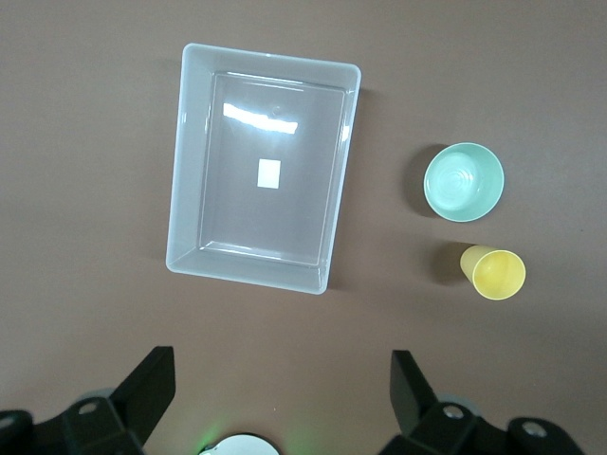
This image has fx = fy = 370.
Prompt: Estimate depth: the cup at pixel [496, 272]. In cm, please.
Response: 58.6 cm, roughly.

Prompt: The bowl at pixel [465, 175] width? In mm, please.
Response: Looks like 122 mm.

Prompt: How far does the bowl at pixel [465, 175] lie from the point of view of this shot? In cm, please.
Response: The depth is 59.5 cm.

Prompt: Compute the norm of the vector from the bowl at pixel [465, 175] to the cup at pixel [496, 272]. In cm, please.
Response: ~16.3 cm

